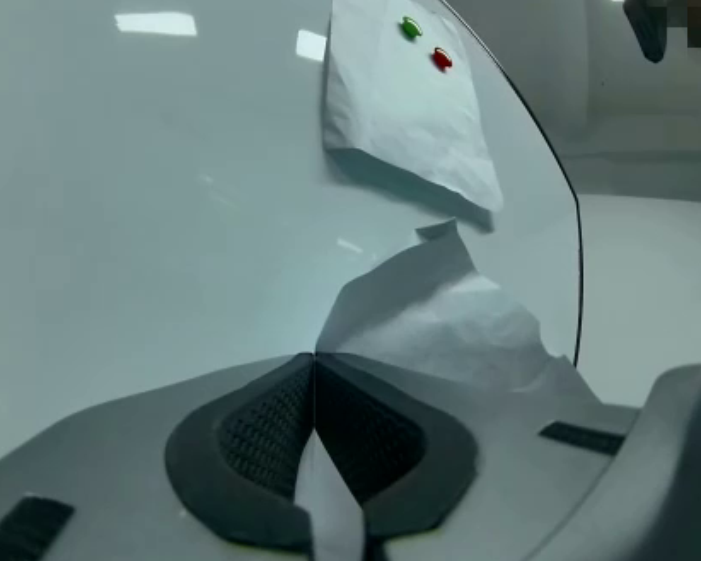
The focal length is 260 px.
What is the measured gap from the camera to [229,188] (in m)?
0.11

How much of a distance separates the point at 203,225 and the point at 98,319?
0.202 feet

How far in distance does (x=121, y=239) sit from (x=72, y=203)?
29 millimetres

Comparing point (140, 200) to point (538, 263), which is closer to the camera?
point (140, 200)

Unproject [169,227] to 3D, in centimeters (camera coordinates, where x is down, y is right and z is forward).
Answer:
(-2.1, -7.8, 9.3)

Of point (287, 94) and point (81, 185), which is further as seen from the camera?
point (287, 94)

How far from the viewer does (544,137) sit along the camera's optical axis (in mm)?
458

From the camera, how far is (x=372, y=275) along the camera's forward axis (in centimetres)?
15.5

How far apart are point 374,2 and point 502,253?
0.991 ft

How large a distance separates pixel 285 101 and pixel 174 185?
3.27 inches

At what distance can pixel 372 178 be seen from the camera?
15.9cm

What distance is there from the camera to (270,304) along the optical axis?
120 mm

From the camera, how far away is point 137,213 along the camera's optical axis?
0.09 m

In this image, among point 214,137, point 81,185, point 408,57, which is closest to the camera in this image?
point 81,185

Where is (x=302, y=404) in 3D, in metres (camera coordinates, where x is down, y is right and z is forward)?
(0.051, -0.018, 0.102)

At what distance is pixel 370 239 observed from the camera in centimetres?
15.6

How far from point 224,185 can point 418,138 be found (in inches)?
5.80

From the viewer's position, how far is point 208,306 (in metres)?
0.10

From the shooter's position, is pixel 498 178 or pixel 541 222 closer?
pixel 498 178

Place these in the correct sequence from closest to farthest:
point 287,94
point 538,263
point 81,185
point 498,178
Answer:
point 81,185
point 287,94
point 498,178
point 538,263

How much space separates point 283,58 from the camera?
0.404 feet

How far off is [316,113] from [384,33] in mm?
151

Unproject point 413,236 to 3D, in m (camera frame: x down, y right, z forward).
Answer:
(-0.030, 0.045, 0.178)
